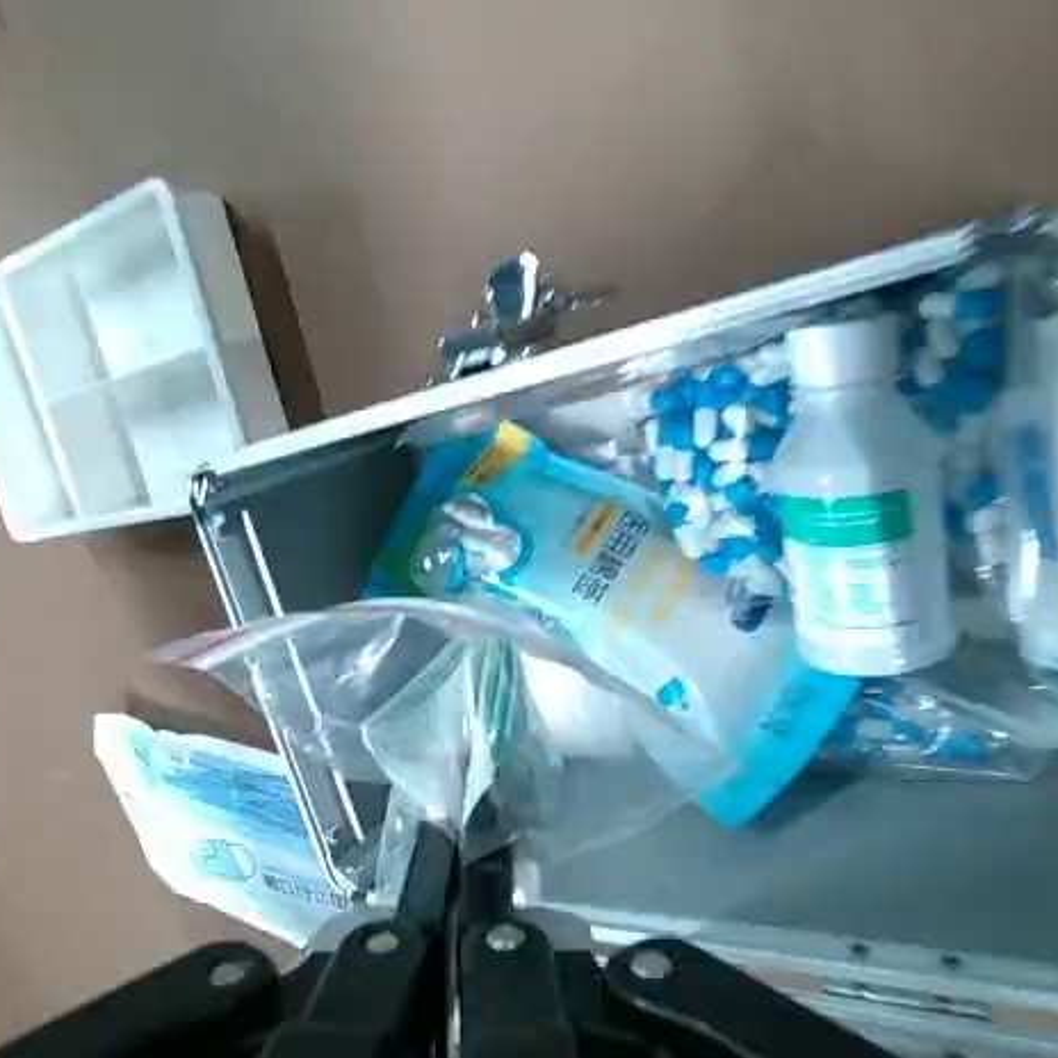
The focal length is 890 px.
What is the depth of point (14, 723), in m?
0.691
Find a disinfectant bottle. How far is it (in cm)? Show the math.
Location: (860, 466)
Opposite edges: (842, 323), (873, 675)
Size in the image = √((873 − 842)² + (675 − 323)²) = 353 px
True size ≈ 9.8 cm
Distance from the camera = focal length × true size / size in the image = 890 × 9.8 / 353 = 24.7 cm
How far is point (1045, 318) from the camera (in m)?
0.148
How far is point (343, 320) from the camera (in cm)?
38.6
